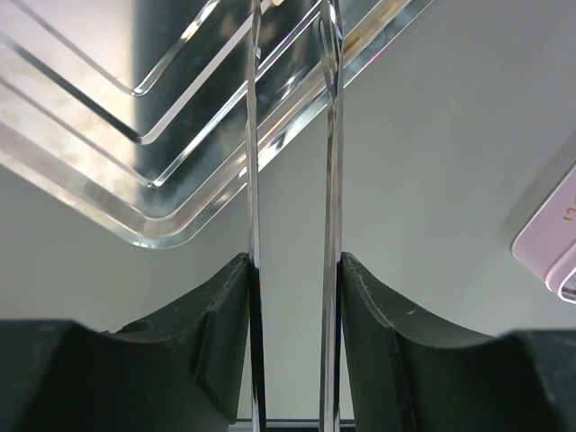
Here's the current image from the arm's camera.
Input: distance camera the point at (465, 201)
Output: ~28.8 cm.
Input: What's nearer the camera in this picture, the point at (122, 302) or the point at (52, 198)?
Output: The point at (52, 198).
Input: The point at (69, 275) vs the point at (455, 292): is the first one nearer the camera?
Output: Yes.
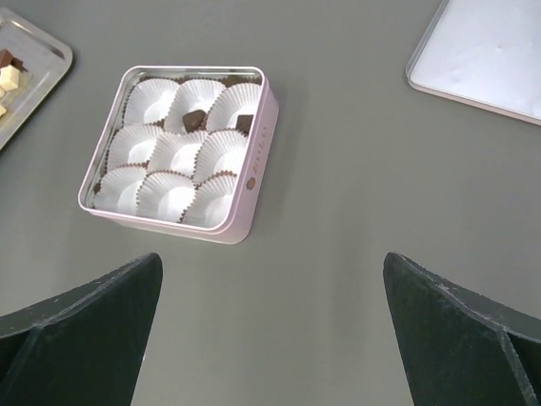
Input: distance camera the point at (290, 343)
Output: ~34.4 cm.
Input: What's nearer the camera in this picture, the point at (290, 69) or the point at (118, 318)?
Output: The point at (118, 318).
Input: The point at (510, 322) vs the point at (380, 195): is the first one nearer the camera?
Output: Yes.
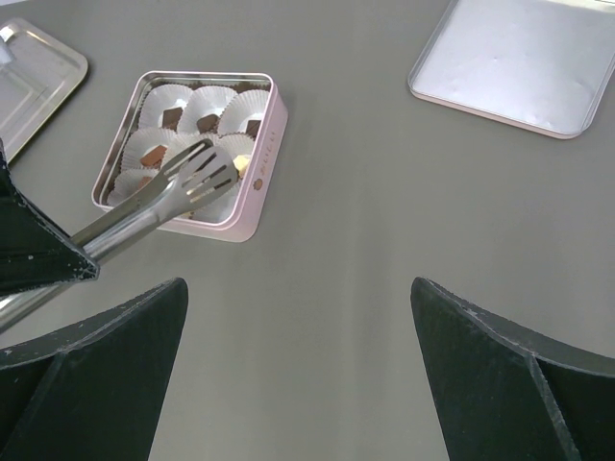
Input: distance camera the point at (377, 201)
Output: ~38.9 cm.
Input: What's nearer the camera in this picture, the point at (290, 320) or the point at (116, 259)?
Output: The point at (290, 320).
